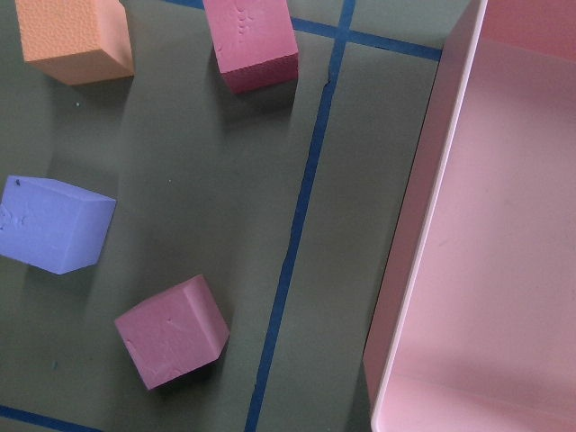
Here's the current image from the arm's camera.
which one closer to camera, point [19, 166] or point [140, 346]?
Point [140, 346]
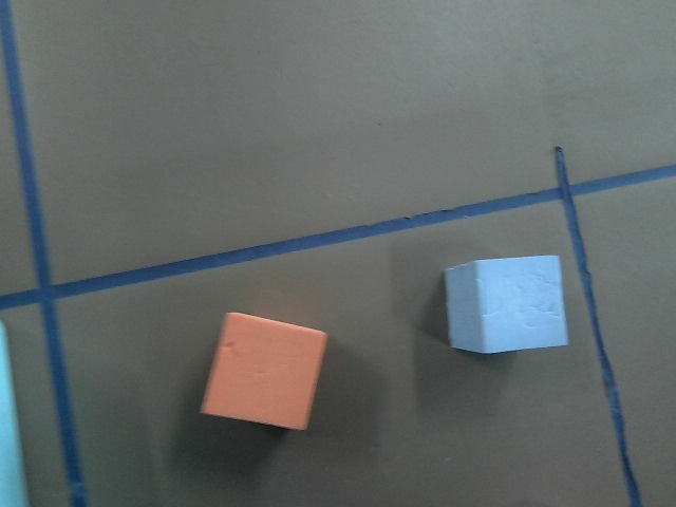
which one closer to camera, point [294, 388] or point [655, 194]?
Point [294, 388]
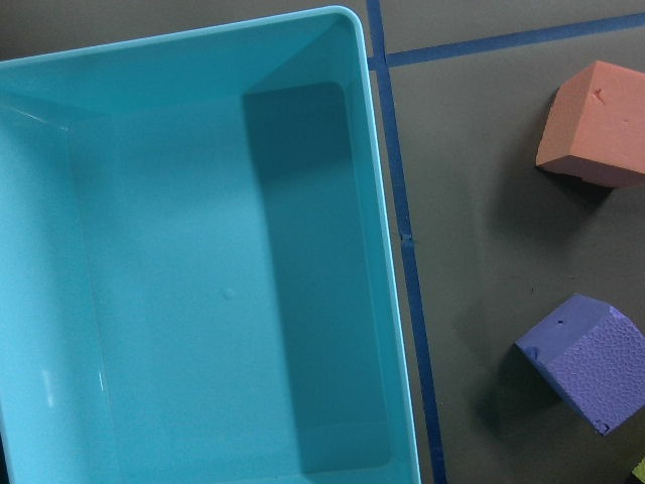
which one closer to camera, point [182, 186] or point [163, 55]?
Point [163, 55]
